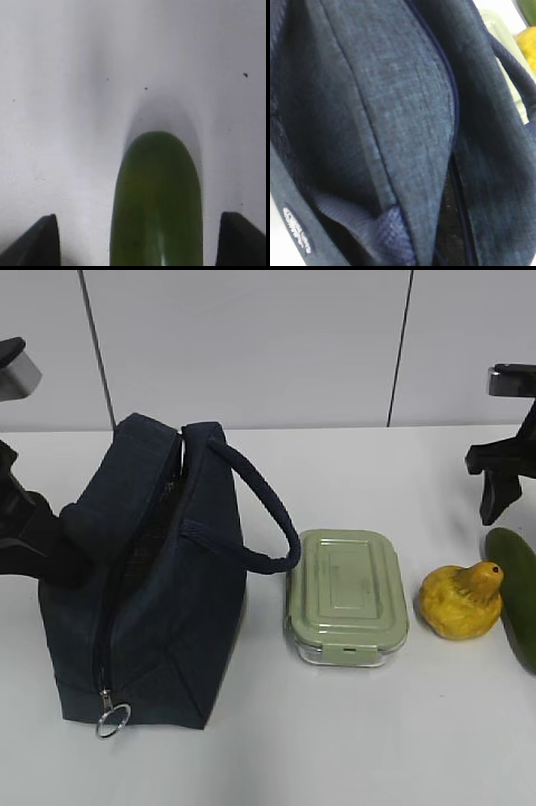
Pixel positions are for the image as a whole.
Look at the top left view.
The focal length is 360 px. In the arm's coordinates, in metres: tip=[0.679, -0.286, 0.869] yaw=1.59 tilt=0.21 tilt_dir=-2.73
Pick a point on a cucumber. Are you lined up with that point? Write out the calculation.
Cucumber: pixel (154, 250)
Where the gripper would land: (142, 206)
Error right in the picture ~ 0.006 m
Error up in the picture ~ -0.019 m
Picture right, in the arm's axes = (cos(yaw), sin(yaw)) = (cos(1.59), sin(1.59)) = (-0.019, 1.000)
Picture up, in the arm's axes = (-sin(yaw), cos(yaw)) = (-1.000, -0.019)
Move = error right * picture right + error up * picture up = 0.006 * (-0.019, 1.000) + (-0.019) * (-1.000, -0.019) = (0.019, 0.006) m
Goal = tip + move = (0.679, -0.286) + (0.019, 0.006) = (0.698, -0.280) m
Length of the move = sqrt(0.019**2 + 0.006**2) = 0.01992 m
Lined up (within 0.02 m)? 0.01992 < 0.02, so yes
